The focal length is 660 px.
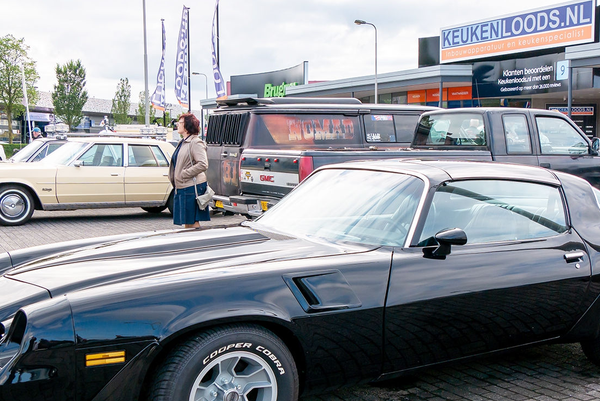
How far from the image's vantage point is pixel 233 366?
3040 millimetres

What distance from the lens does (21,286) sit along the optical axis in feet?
10.8

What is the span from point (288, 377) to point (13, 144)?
50839 millimetres

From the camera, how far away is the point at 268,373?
3082 mm

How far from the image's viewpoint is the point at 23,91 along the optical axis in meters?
49.3

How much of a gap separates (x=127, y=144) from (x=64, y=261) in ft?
32.7

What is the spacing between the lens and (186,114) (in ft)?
28.3

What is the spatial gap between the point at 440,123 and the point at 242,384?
807cm

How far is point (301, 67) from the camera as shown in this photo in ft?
150

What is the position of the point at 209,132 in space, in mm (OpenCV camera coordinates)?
(-1661, -1256, 12205)

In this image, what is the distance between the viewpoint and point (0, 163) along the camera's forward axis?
12687 mm

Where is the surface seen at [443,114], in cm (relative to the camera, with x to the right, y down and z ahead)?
(230, -137, 1046)

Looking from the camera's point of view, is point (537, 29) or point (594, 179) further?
point (537, 29)

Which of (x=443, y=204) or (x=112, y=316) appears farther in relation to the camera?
(x=443, y=204)

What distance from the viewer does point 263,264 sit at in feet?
10.9

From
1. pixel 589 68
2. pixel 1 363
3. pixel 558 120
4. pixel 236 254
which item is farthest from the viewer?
pixel 589 68

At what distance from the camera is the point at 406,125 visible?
42.7ft

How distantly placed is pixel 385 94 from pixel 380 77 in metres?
6.50

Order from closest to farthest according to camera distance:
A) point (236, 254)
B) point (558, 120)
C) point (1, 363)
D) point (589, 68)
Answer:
point (1, 363)
point (236, 254)
point (558, 120)
point (589, 68)

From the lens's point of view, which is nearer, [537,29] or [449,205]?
[449,205]

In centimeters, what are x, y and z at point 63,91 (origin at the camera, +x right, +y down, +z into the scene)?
(-2329, -1074, 6589)

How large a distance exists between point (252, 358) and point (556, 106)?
37731mm

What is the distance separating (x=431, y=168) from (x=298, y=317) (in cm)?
143
